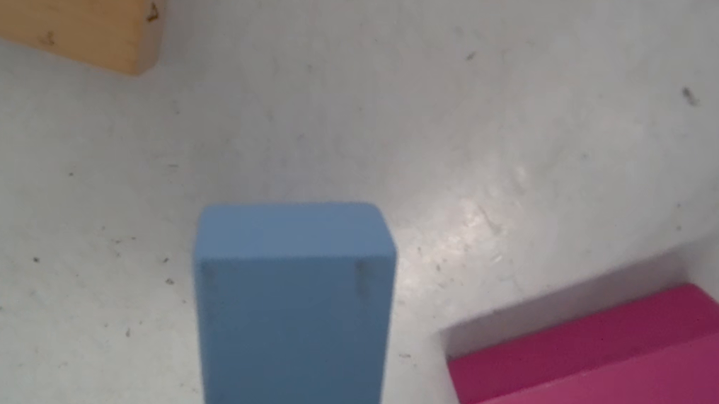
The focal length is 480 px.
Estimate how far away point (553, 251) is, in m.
0.112
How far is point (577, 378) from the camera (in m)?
0.107
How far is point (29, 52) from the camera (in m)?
0.102
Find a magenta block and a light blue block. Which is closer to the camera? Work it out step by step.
Magenta block: pixel (627, 380), depth ~ 10.6 cm
Light blue block: pixel (291, 264), depth ~ 6.7 cm
Depths: 6.7 < 10.6
Answer: light blue block
